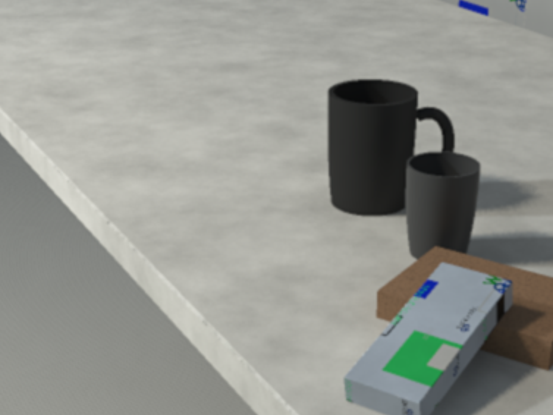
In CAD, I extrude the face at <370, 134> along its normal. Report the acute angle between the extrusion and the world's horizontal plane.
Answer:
1°
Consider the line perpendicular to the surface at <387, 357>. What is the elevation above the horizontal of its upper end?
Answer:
78°
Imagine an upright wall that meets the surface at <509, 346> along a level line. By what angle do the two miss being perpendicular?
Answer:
90°
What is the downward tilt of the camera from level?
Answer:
23°
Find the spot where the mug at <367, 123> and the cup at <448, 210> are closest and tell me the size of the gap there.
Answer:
46 millimetres
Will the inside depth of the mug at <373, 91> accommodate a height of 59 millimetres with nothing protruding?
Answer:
Yes
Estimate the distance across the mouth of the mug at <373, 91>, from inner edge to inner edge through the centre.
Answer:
63 millimetres
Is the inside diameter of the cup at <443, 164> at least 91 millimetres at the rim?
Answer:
No
